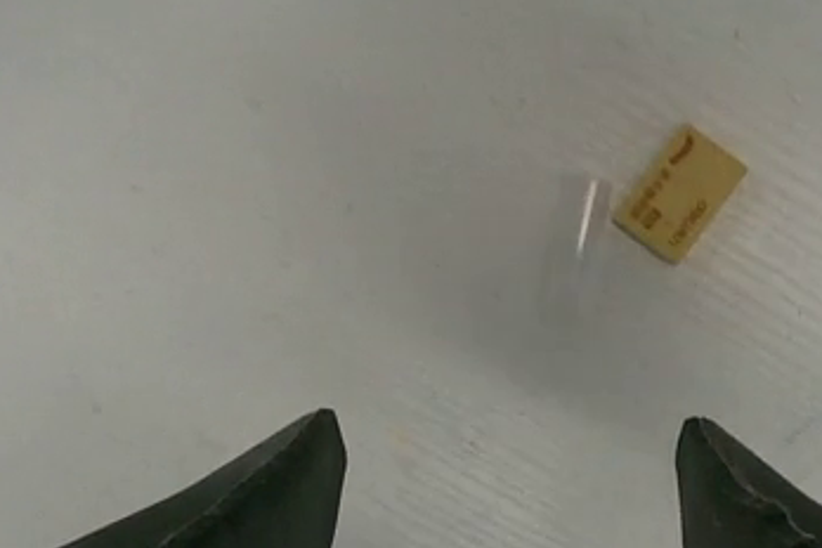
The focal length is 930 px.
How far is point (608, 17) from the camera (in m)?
0.259
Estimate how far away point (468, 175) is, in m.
0.266
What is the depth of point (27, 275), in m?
0.281
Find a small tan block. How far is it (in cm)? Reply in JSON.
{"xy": [690, 180], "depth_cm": 24.9}
